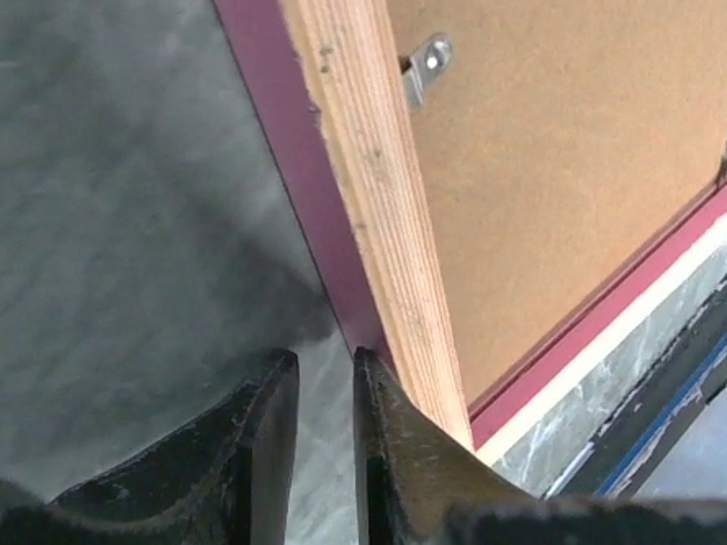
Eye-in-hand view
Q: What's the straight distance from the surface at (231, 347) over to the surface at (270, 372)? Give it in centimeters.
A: 1.4cm
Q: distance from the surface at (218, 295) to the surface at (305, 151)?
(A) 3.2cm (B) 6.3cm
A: A
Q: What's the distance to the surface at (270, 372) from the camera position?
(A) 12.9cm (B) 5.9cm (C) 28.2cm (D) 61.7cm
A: A
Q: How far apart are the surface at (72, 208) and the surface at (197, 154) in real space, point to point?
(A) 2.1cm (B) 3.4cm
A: A
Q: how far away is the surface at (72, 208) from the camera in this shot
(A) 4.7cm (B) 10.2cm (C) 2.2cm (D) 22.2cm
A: B
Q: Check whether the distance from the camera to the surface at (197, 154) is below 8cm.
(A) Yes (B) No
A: B
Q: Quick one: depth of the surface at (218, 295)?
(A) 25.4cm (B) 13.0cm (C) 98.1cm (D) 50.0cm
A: B
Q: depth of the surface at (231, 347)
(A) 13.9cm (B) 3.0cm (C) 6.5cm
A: A
